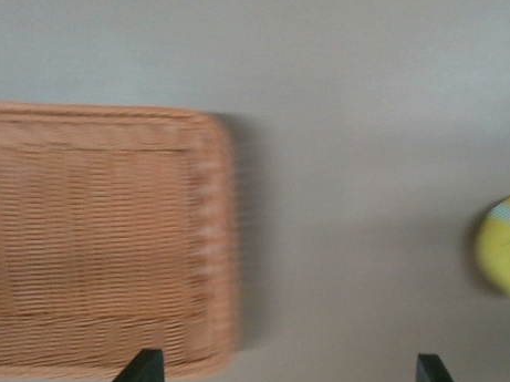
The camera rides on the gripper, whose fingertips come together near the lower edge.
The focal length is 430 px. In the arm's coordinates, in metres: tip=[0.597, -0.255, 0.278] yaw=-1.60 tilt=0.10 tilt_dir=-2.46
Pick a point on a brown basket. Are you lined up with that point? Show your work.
Brown basket: at (99, 241)
Spot straight below the gripper: (289, 232)
Gap right in the picture ≈ -0.187 m
Gap up in the picture ≈ -0.003 m
Picture right, in the arm's axes = (cos(yaw), sin(yaw)) = (cos(-1.60), sin(-1.60)) = (-0.029, -1.000)
Picture up, in the arm's axes = (-sin(yaw), cos(yaw)) = (1.000, -0.029)
Move = gap right · picture right + gap up · picture up = -0.187 · (-0.029, -1.000) + (-0.003) · (1.000, -0.029) = (0.002, 0.187) m
Target = tip + move = (0.597, -0.255) + (0.002, 0.187) = (0.599, -0.068) m
Length of the move = √(0.002² + 0.187²) = 0.187 m
Lined up (within 0.02 m)? 0.187 ≥ 0.02, so no
